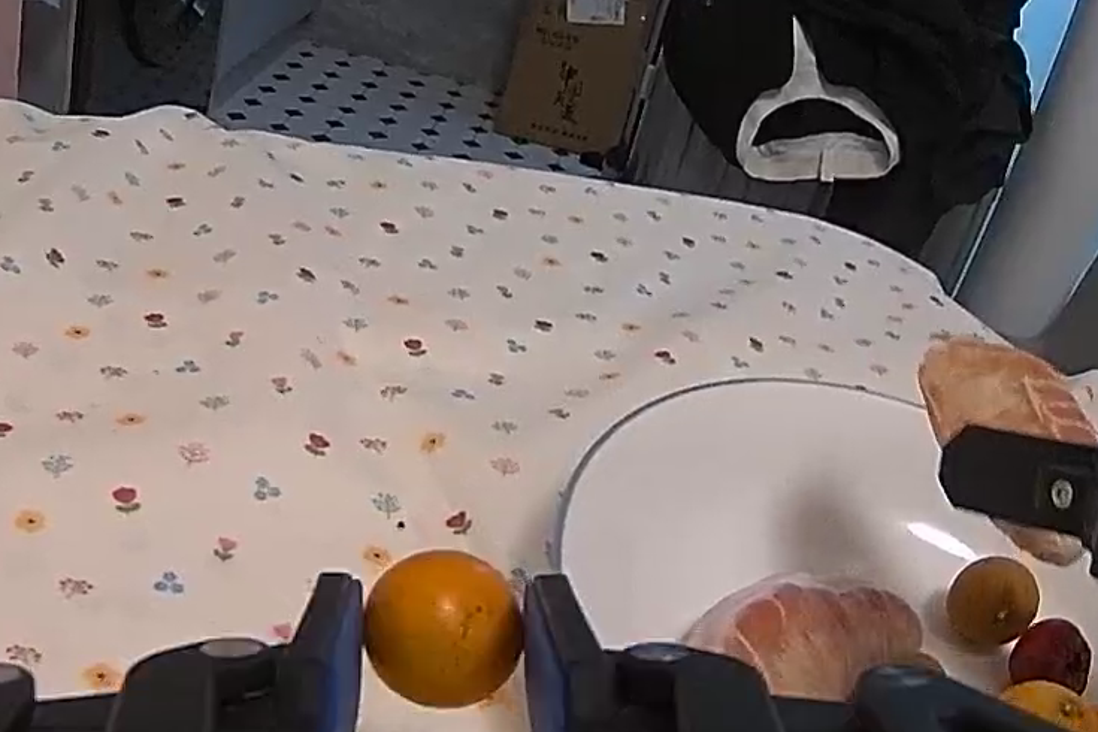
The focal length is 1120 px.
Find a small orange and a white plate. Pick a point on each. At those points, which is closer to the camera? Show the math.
Small orange: pixel (447, 637), depth ≈ 13.8 cm
White plate: pixel (713, 489), depth ≈ 29.7 cm
Comparison: 13.8 < 29.7
Closer to the camera: small orange
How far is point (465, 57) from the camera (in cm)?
273.2
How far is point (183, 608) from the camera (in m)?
0.254
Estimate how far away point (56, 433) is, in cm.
29.1
